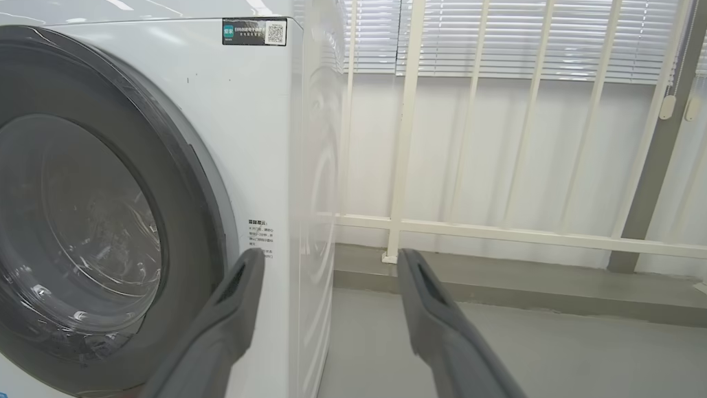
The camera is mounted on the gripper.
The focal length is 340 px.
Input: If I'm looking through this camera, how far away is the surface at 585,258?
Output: ~150.3 cm
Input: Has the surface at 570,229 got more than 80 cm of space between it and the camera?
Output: Yes
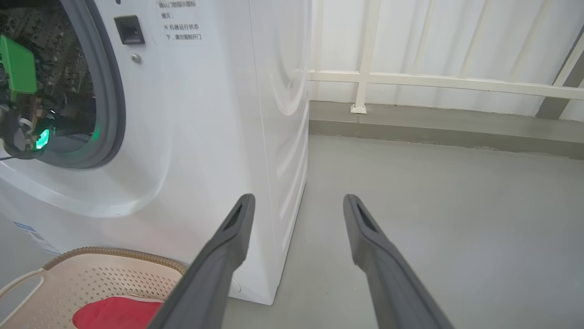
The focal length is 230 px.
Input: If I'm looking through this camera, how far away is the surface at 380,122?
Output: ~101.6 cm
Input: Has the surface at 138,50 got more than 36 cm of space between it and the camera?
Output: No
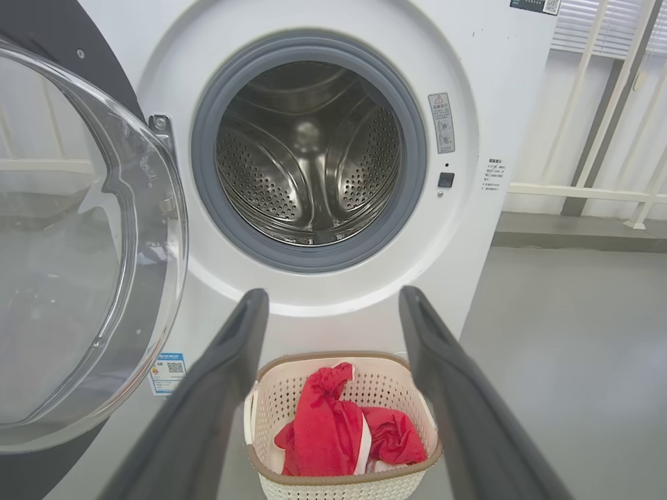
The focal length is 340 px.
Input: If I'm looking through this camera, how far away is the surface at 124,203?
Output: ~35.7 cm
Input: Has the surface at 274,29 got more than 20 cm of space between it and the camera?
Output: Yes
